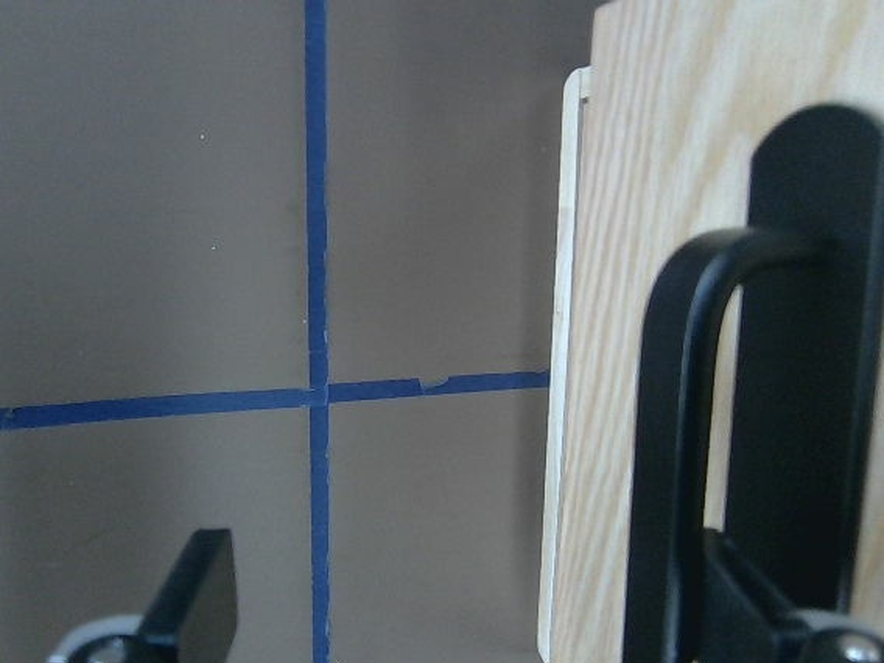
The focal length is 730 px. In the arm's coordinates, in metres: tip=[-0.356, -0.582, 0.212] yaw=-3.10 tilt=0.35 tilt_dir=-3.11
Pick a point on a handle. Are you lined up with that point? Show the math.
Handle: pixel (666, 466)
Spot straight below the gripper: (285, 368)
Gap right in the picture ≈ 0.027 m
Gap up in the picture ≈ 0.026 m (as if seen from straight overhead; perspective puts the point's pixel below the landing spot)
Picture right, in the arm's axes = (cos(yaw), sin(yaw)) = (cos(-3.10), sin(-3.10)) = (-0.999, -0.042)
Picture up, in the arm's axes = (-sin(yaw), cos(yaw)) = (0.042, -0.999)
Move = gap right · picture right + gap up · picture up = 0.027 · (-0.999, -0.042) + 0.026 · (0.042, -0.999) = (-0.026, -0.027) m
New position = tip + move = (-0.356, -0.582) + (-0.026, -0.027) = (-0.382, -0.609) m
Length of the move = √((-0.026)² + (-0.027)²) = 0.037 m
Lined up (within 0.02 m)? 0.037 ≥ 0.02, so no
